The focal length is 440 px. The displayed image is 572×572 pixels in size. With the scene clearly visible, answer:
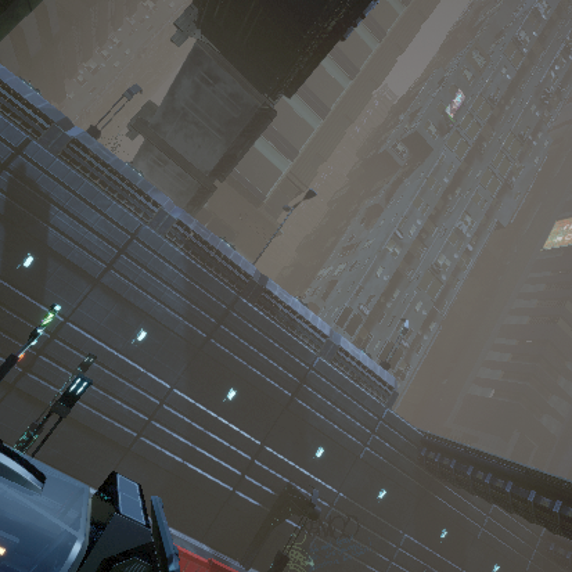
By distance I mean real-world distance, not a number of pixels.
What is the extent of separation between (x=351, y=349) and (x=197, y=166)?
14657 mm

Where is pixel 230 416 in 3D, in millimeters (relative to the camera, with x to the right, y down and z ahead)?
(-3000, 7229, 24058)

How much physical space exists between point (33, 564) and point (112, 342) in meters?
16.1

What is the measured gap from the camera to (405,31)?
55.0 m

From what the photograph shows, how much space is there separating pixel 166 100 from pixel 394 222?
27.3 metres

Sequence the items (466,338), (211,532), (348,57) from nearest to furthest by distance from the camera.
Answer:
1. (211,532)
2. (348,57)
3. (466,338)

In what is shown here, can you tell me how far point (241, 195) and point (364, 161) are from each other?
22.1 metres

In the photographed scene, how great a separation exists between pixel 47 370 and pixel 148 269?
6.62 meters

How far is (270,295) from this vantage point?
25.8 m

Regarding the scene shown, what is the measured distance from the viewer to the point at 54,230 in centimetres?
2161

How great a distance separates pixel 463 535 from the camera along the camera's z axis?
29.4 meters

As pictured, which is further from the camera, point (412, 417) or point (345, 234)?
point (412, 417)

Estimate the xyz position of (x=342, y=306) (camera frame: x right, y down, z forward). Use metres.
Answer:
(5.61, 2.15, 42.80)

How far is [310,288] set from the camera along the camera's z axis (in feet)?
176

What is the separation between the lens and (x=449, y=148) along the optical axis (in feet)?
161

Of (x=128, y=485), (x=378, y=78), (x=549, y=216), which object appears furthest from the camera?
(x=549, y=216)

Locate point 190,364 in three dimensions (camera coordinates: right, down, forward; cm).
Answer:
(-501, 426, 2350)

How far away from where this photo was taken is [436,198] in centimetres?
4815

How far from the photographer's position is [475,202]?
50399 mm

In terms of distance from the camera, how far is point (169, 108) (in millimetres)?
25854

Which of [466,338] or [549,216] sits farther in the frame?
[549,216]

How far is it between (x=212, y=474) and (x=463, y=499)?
18.1 meters

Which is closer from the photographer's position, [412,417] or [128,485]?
[128,485]
